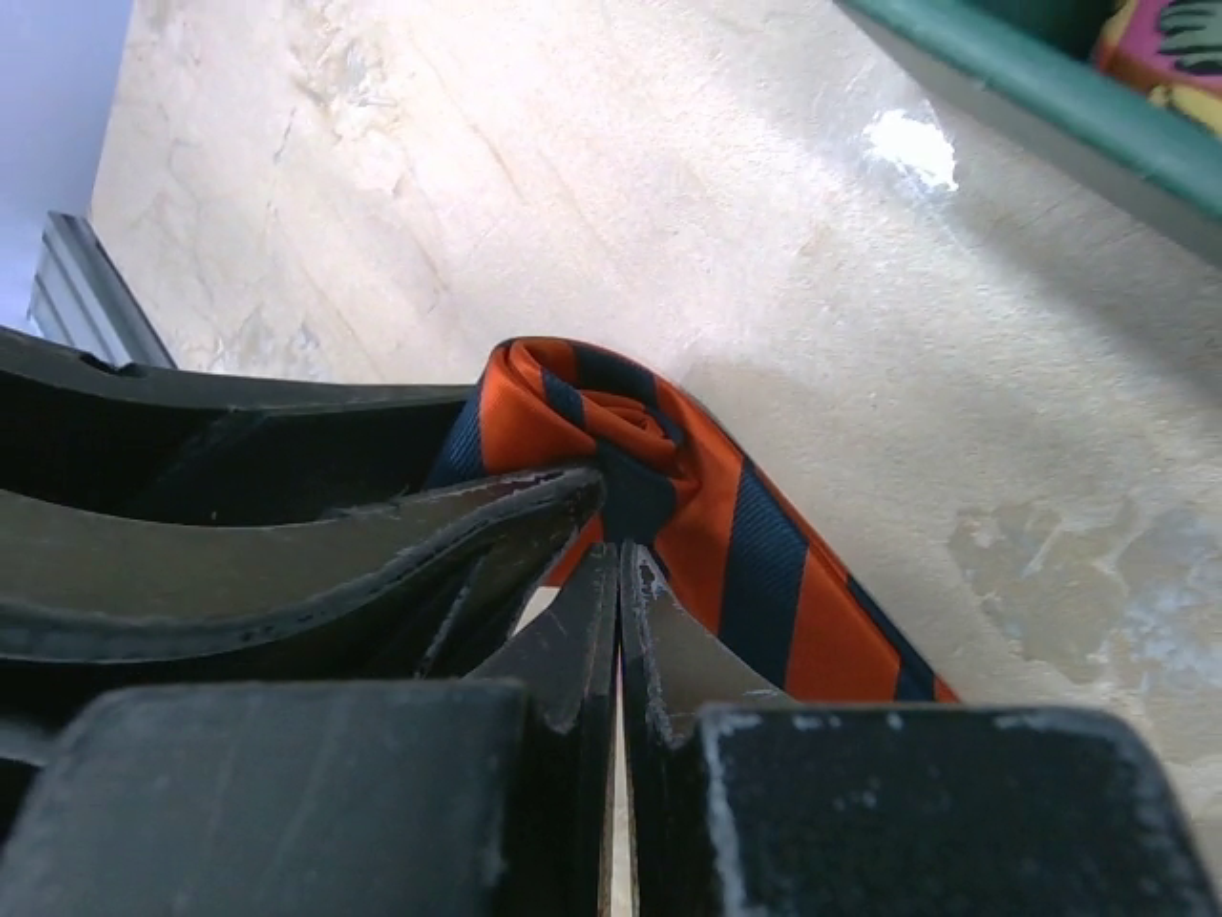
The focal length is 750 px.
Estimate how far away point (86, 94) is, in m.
0.438
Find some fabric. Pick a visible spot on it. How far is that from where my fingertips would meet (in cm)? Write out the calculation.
Where the fingertips would meet: pixel (619, 560), depth ≈ 14.9 cm
Fabric: pixel (745, 562), depth ≈ 17.7 cm
Ahead = object depth − fingertip depth = 17.7 − 14.9 = 2.8 cm
Right of the fingertips ≈ 2.9 cm
Down from the fingertips ≈ 0.4 cm
Total distance = √(ahead² + right² + down²) = √(2.8² + 2.9² + 0.4²) = 4.1 cm
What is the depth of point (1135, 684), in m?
0.136
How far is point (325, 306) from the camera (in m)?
0.297
